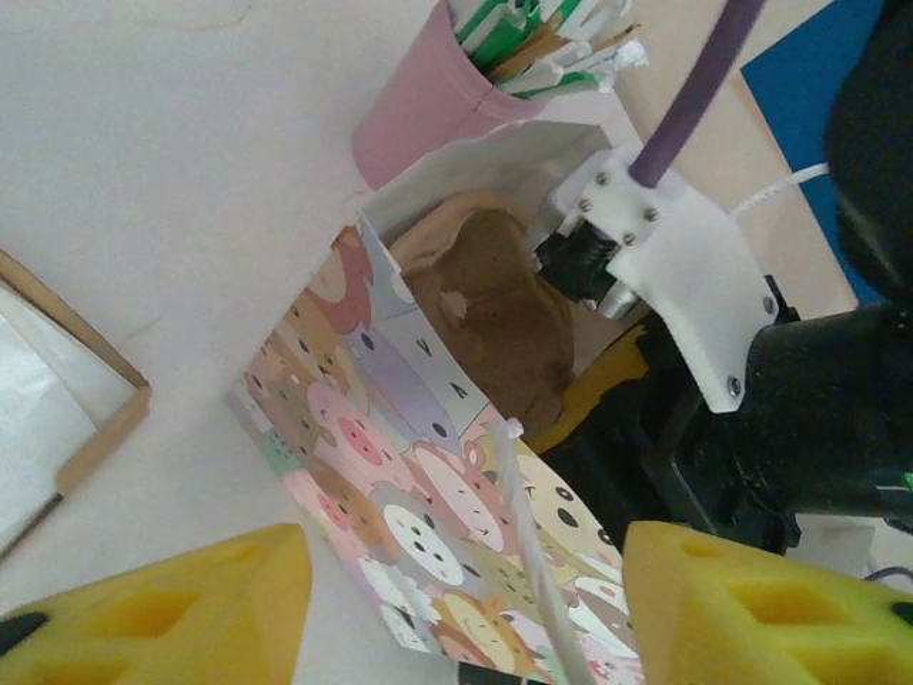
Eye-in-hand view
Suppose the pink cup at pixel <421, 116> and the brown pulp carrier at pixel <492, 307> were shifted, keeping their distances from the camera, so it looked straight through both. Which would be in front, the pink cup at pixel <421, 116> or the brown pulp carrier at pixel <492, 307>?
the brown pulp carrier
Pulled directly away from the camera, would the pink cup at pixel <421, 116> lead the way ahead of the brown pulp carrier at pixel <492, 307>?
yes
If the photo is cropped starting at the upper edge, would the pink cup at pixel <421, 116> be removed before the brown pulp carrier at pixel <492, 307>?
yes
